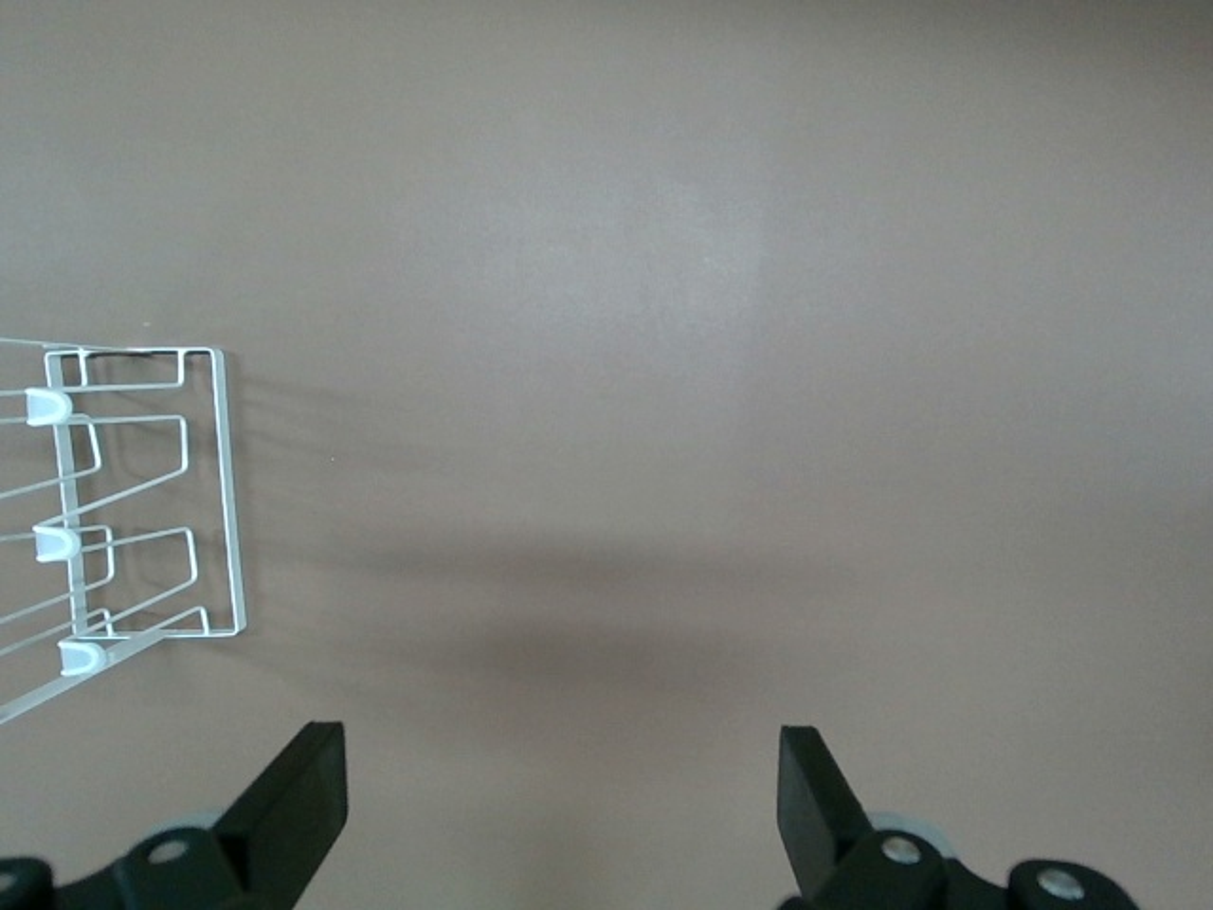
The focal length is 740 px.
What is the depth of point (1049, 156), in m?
0.540
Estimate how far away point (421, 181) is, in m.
0.549
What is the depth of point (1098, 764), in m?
0.594
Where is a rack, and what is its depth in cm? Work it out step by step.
Position in the image: (143, 501)
Endpoints: (123, 347), (123, 660)
Apparent span = 660 - 347 = 313 px
Real span ≈ 24.2 cm
Distance from the camera = focal length · real span / apparent span = 740 · 24.2 / 313 = 57.2 cm
